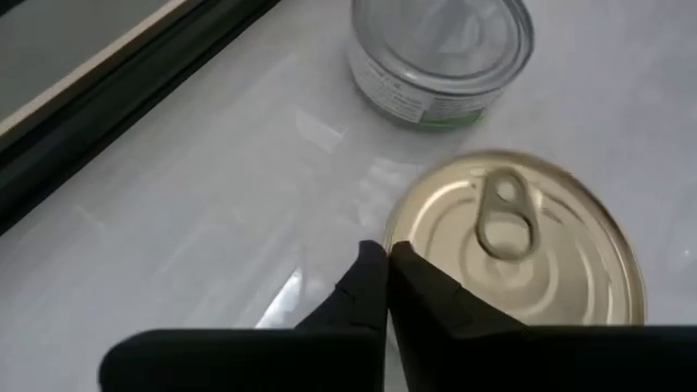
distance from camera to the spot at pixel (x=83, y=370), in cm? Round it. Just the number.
12
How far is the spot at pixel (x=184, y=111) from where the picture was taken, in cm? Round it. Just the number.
15
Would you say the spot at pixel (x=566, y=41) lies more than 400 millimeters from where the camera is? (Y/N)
N
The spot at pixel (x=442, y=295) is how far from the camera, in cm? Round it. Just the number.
7
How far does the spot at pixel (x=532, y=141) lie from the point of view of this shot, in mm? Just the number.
162
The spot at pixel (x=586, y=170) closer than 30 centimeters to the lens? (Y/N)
Y
